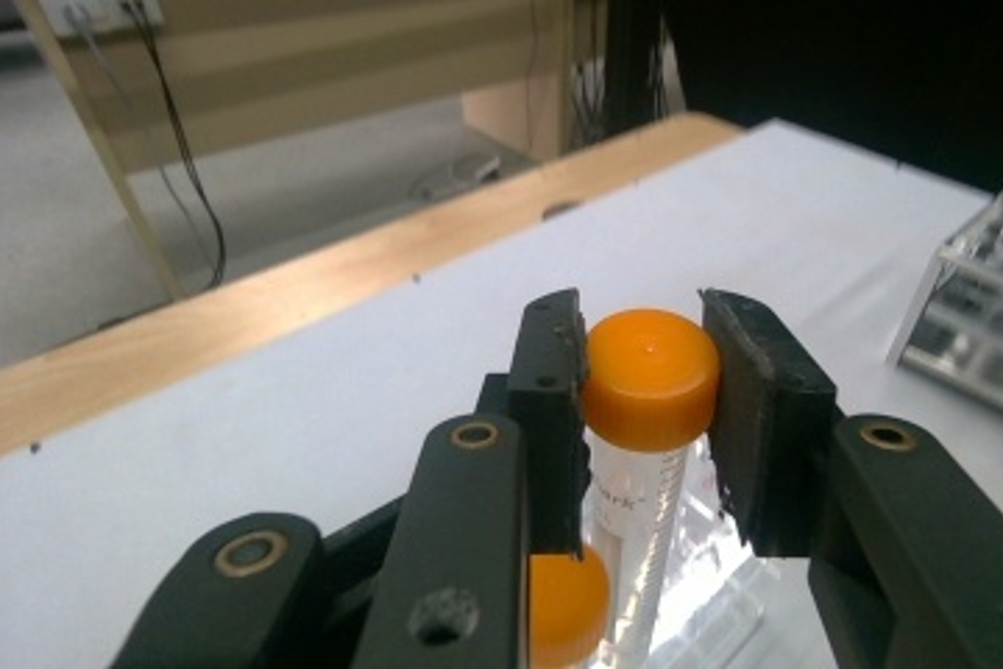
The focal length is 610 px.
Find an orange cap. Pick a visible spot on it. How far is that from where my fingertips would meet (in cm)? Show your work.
Where the fingertips would meet: pixel (633, 345), depth ≈ 11.2 cm
Orange cap: pixel (650, 386), depth ≈ 8.9 cm
Ahead = object depth − fingertip depth = 8.9 − 11.2 = -2.3 cm
Right of the fingertips ≈ 0.1 cm
Down from the fingertips ≈ 0.6 cm
Total distance = √(ahead² + right² + down²) = √((-2.3)² + 0.1² + 0.6²) = 2.4 cm
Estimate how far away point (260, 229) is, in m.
1.74
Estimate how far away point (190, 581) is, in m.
0.05
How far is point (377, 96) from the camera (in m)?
1.49
